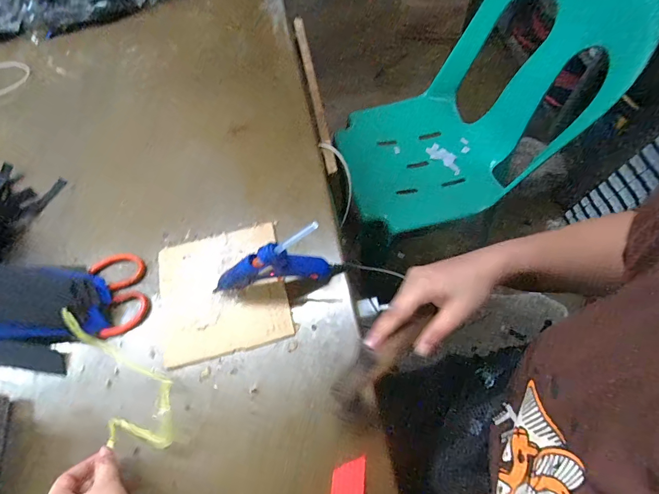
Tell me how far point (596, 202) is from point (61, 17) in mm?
1404

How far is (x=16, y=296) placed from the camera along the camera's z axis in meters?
0.432

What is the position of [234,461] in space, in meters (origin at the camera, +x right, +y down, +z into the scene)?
(-0.102, 0.230, 0.393)

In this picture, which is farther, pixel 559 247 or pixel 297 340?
pixel 297 340

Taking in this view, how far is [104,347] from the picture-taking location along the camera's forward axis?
446mm

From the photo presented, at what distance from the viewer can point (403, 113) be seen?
3.186 feet

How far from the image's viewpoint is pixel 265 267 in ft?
1.319

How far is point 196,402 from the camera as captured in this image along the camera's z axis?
41.6cm

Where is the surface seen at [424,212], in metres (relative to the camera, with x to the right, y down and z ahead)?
(0.241, -0.086, 0.928)

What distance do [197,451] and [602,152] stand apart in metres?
1.198

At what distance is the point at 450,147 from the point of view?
0.939 meters

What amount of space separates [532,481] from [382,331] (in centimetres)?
15.6

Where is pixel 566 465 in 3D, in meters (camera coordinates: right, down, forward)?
(0.168, 0.155, 0.260)

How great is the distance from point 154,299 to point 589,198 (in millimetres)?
1214

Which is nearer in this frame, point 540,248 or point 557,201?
point 540,248

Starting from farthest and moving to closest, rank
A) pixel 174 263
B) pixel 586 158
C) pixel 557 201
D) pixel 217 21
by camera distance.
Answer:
pixel 557 201
pixel 586 158
pixel 217 21
pixel 174 263

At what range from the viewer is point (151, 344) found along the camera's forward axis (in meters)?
0.442

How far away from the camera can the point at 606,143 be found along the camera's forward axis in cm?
99.3

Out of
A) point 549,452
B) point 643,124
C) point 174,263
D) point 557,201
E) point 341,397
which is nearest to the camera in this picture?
point 549,452

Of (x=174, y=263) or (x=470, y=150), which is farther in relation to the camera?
(x=470, y=150)

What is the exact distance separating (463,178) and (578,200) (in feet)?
1.672

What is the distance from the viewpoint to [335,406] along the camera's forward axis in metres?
0.413

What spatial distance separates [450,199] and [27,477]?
89.1 centimetres
